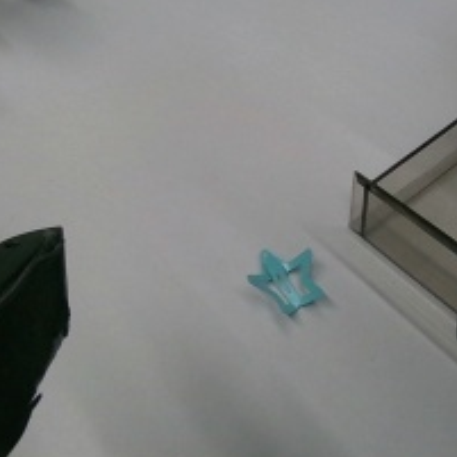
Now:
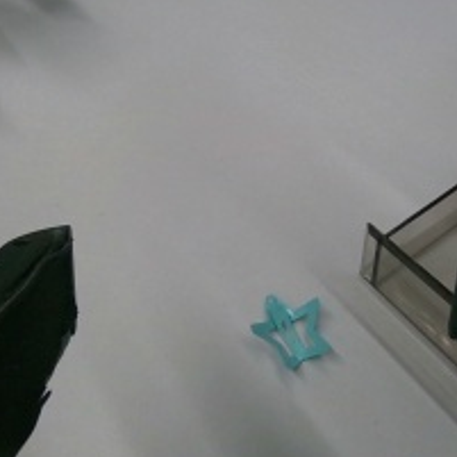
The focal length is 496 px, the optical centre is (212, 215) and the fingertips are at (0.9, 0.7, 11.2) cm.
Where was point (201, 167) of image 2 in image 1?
[190, 136]
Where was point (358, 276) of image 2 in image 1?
[347, 228]
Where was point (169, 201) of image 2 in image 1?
[161, 170]
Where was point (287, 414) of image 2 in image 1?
[286, 357]
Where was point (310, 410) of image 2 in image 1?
[308, 352]
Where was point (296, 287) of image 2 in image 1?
[287, 240]
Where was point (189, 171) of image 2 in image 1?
[179, 141]
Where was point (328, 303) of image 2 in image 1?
[320, 253]
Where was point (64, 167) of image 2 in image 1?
[58, 144]
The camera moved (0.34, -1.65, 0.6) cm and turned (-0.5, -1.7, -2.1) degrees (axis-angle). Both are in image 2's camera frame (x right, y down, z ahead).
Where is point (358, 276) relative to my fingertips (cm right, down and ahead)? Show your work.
In image 1: (347, 228)
Lens distortion: small
Without the rotation = (347, 228) rotated by (0.5, 1.7, 2.1) degrees = (362, 229)
Disparity in y = 229 - 276 = -47 px
Pixels from centre = 229 - 215 = 14 px
Depth = (focal length * move down - pixels from centre * move ahead) / disparity = (496 * (-1.65) - 14 * 0.6) / (-47) = (-818.4 - 8.4) / (-47) = -826.8 / (-47) = 17.6 cm
Right of the camera = (x - centre x) * depth / focal length = (358 - 212) * 17.6 / 496 = 5.2 cm
Down from the camera = (y - centre y) * depth / focal length = (276 - 215) * 17.6 / 496 = 2.2 cm
From the fingertips = (right, down, depth) - fingertips = (5.2, 2.2, 17.6) - (0.9, 0.7, 11.2) = (4.3, 1.5, 6.4) cm
Is that point where the fingertips would close? no
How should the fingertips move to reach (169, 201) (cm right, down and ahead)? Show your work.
In image 1: (161, 170)
Lens distortion: small
Without the rotation = (161, 170) rotated by (0.5, 1.7, 2.1) degrees = (178, 164)
Disparity in y = 164 - 201 = -37 px
Pixels from centre = 164 - 215 = -51 px
Depth = (focal length * move down - pixels from centre * move ahead) / disparity = (496 * (-1.65) - (-51) * 0.6) / (-37) = (-818.4 - (-30.6)) / (-37) = -787.8 / (-37) = 21.3 cm
Right of the camera = (x - centre x) * depth / focal length = (169 - 212) * 21.3 / 496 = -1.8 cm
Down from the camera = (y - centre y) * depth / focal length = (201 - 215) * 21.3 / 496 = -0.6 cm
From the fingertips = (right, down, depth) - fingertips = (-1.8, -0.6, 21.3) - (0.9, 0.7, 11.2) = (-2.7, -1.3, 10.1) cm
Is that point where the fingertips would close? no
